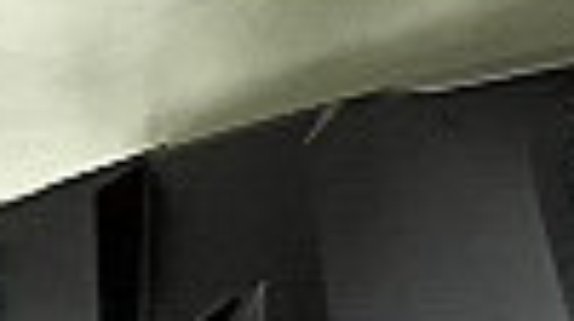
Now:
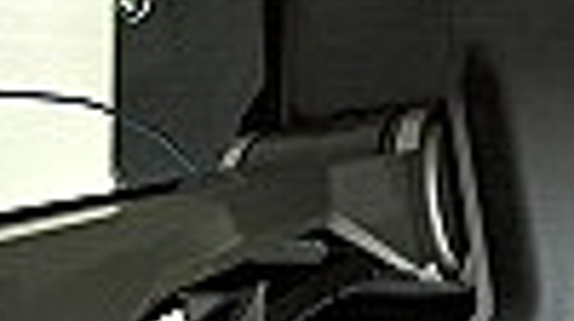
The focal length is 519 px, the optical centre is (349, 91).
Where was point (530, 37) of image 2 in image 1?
out of view
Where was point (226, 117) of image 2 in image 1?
out of view
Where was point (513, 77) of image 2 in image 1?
out of view
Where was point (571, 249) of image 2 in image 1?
out of view
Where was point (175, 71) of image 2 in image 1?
out of view
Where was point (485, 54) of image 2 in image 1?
out of view
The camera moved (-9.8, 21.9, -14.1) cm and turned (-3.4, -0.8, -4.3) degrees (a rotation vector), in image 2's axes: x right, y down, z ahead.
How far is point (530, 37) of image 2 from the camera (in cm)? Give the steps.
Same point in image 1: out of view, so can't triangulate
Estimated depth ≈ 39.4 cm
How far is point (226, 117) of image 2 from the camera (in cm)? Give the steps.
Same point in image 1: out of view, so can't triangulate
Estimated depth ≈ 52.6 cm
